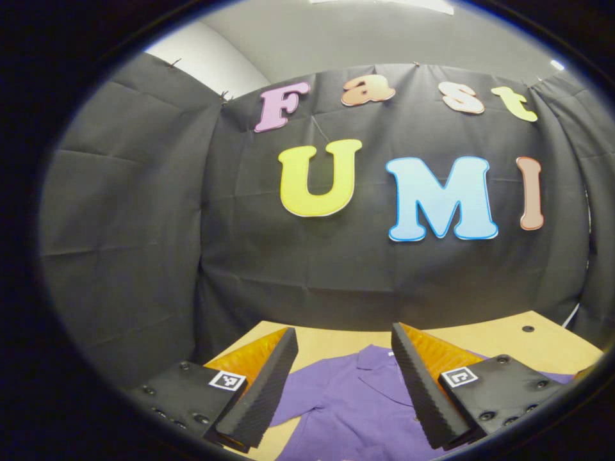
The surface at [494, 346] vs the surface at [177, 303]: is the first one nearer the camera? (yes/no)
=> yes
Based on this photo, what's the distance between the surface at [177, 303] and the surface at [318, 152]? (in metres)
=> approximately 1.057 metres
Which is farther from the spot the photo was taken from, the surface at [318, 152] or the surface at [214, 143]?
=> the surface at [214, 143]
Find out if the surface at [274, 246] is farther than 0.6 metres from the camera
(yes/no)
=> yes
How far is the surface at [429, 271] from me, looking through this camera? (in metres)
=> approximately 0.583 metres
